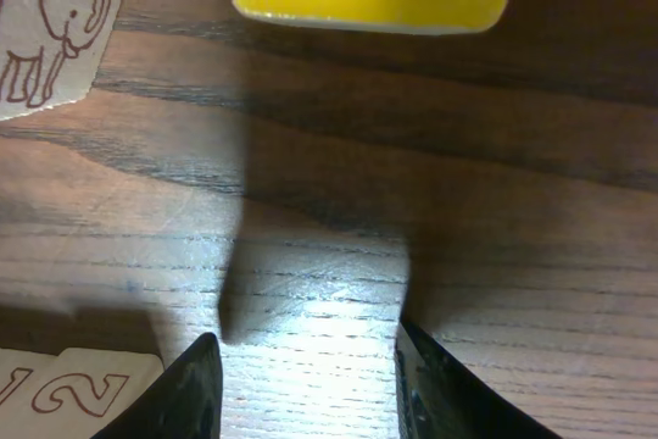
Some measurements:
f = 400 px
1. If the end effector wanted to touch the block seen at (7, 53), how should it shift along each of its own axes? (in centimeters)
left: 4.0, up: 6.9, back: 1.3
